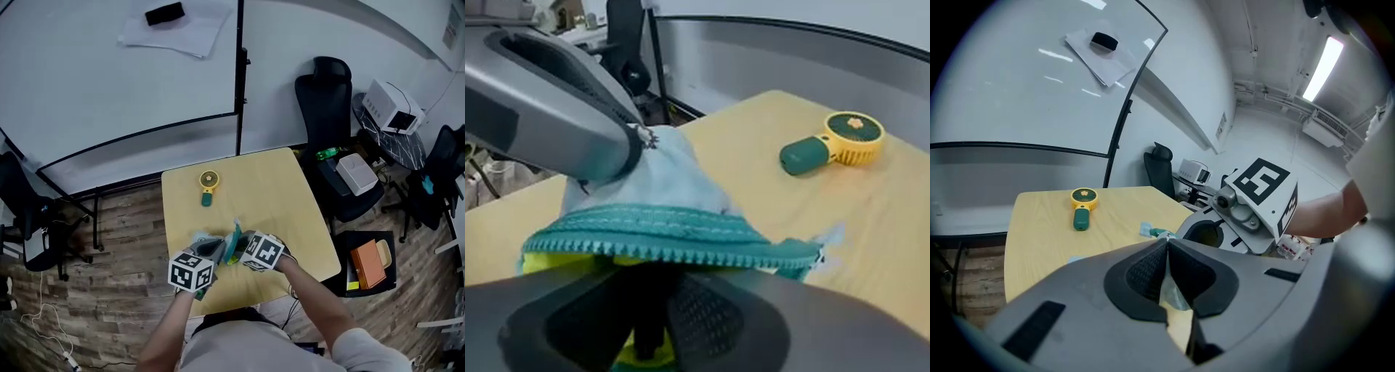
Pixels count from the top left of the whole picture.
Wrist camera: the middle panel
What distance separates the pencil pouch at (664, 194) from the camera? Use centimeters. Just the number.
9.2
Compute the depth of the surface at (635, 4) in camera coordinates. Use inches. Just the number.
40.4
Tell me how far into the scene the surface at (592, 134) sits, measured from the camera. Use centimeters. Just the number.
8.3
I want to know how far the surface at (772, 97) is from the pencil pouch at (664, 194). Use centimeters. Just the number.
40.6
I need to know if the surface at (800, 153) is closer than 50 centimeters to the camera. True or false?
true
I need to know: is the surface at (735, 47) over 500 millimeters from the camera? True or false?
true
